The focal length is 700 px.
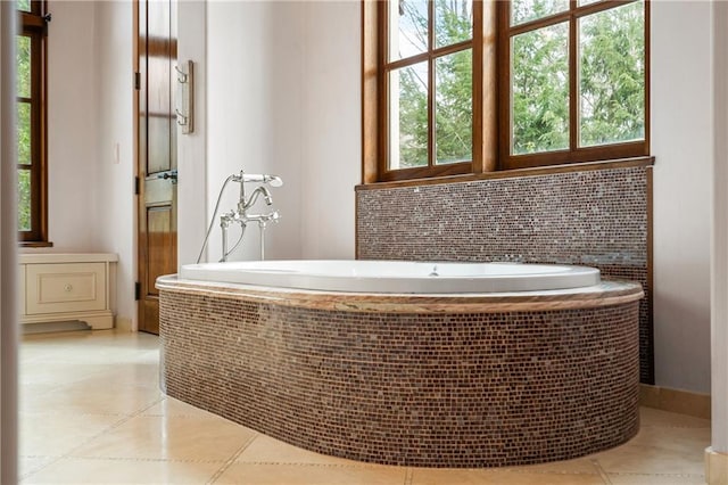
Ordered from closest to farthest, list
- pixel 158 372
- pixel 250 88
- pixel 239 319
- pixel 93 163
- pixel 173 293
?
pixel 239 319 → pixel 173 293 → pixel 158 372 → pixel 250 88 → pixel 93 163

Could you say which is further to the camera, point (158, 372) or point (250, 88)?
point (250, 88)

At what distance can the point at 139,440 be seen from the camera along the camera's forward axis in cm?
215

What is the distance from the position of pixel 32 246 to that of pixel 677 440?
13.8ft

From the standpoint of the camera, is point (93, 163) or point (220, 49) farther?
point (93, 163)

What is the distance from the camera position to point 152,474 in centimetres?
184

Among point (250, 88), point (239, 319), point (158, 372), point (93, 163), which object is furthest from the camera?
point (93, 163)

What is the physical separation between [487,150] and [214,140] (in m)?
1.45

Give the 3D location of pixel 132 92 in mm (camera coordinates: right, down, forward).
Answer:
(-1517, -980, 4562)

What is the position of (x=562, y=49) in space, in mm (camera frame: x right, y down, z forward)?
(836, -812, 2932)

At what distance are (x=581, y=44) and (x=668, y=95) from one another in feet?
1.71

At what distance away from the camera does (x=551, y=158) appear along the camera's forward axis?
2.94 metres

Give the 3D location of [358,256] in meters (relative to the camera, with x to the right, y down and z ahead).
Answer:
(-0.03, 0.07, 3.65)

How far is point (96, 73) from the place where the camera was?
4980 mm

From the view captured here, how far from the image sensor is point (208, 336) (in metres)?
2.47

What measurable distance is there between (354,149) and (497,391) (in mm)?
2115

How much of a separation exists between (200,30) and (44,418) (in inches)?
84.0

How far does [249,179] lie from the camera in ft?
11.1

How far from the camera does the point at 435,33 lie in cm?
346

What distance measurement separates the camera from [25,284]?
440 centimetres

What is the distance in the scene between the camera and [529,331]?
73.1 inches

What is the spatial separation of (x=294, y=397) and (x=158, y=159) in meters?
2.69
